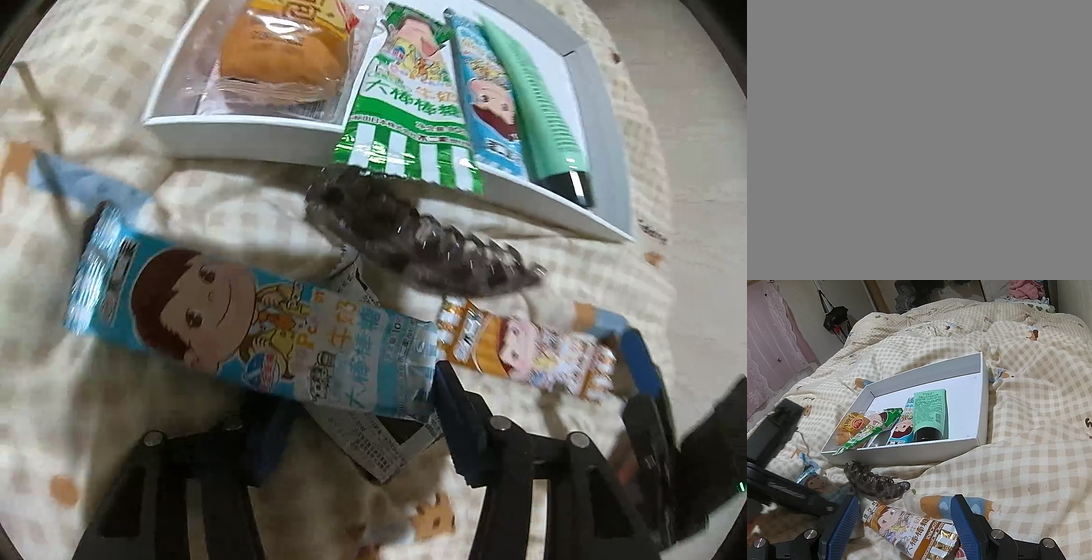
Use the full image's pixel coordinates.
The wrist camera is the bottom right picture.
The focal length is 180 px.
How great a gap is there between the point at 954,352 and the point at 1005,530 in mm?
335

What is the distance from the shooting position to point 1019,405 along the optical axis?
20.8 cm

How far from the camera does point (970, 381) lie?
30.2cm

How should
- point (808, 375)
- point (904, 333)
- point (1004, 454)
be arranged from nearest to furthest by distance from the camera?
point (1004, 454)
point (904, 333)
point (808, 375)

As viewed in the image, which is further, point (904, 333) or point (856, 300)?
point (856, 300)

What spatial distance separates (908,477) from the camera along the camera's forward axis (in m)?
0.21

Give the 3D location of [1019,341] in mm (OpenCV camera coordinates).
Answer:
(170, -139, 262)

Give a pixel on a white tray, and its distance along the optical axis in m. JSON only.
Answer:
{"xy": [983, 401], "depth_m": 0.209}

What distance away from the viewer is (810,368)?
1566 millimetres

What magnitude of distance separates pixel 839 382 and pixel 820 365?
1.55 meters

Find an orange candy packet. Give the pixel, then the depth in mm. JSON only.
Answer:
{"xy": [911, 530], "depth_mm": 130}

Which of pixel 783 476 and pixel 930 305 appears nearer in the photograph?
pixel 783 476

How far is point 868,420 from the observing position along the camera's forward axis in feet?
1.04

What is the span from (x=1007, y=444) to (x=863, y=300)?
9.059ft

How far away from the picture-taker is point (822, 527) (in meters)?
0.07

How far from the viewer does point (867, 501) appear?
20.8 cm

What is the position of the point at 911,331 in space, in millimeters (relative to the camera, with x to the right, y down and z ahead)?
(-20, -287, 545)

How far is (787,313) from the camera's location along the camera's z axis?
121.8cm

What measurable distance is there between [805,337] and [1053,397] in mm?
2013
